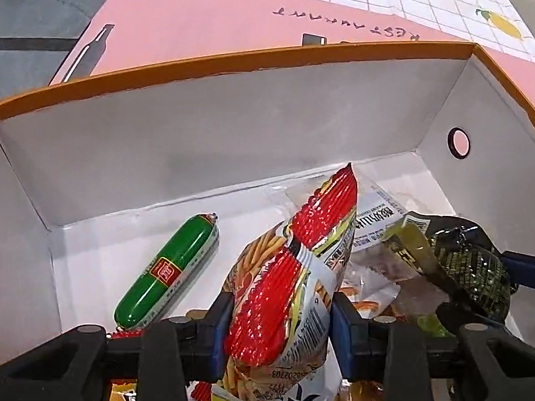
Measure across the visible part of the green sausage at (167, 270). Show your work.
Actual span ≈ 2.2 cm
Opposite edges: (153, 259), (183, 284)
Span in the image = √((183 - 153)² + (284 - 259)²) = 39 px
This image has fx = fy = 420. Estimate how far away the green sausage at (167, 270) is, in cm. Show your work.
Distance from the camera = focal length × actual span / span in the image = 420 × 2.2 / 39 = 23.7 cm
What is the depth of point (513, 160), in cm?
24.3
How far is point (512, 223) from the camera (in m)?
0.256
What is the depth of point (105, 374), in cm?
8.4
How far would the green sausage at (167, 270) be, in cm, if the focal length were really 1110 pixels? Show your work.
Distance from the camera = focal length × actual span / span in the image = 1110 × 2.2 / 39 = 62.6 cm
